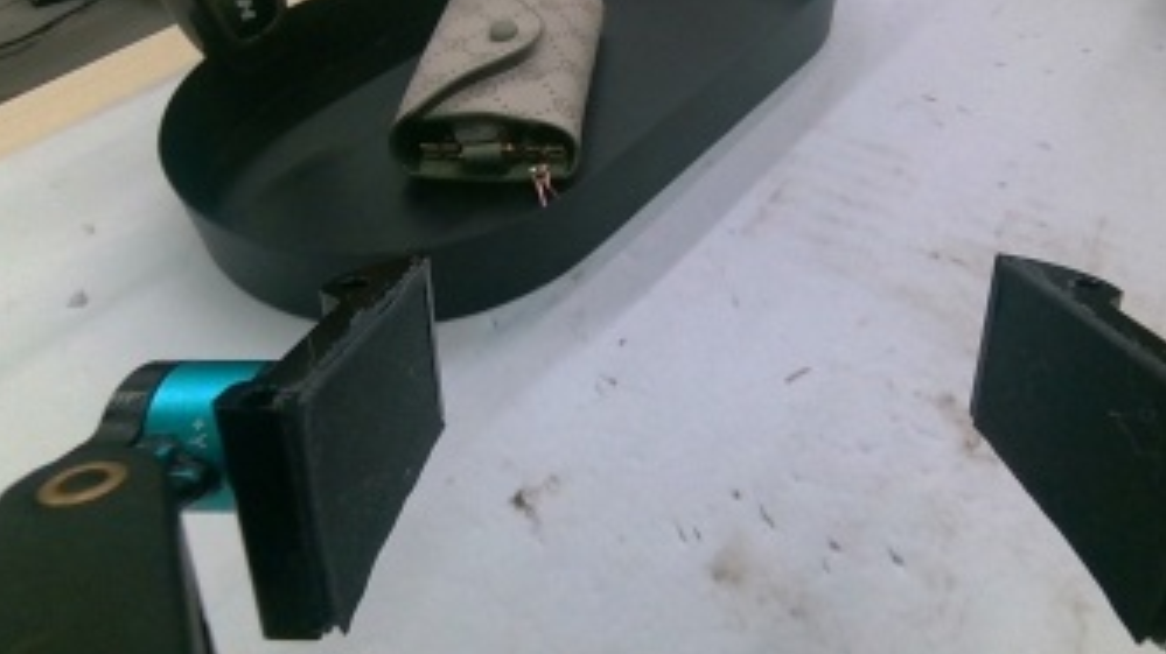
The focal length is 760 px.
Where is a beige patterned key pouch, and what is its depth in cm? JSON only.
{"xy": [488, 124], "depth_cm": 25.0}
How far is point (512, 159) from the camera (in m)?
0.254
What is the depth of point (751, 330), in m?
0.219
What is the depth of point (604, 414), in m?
0.199
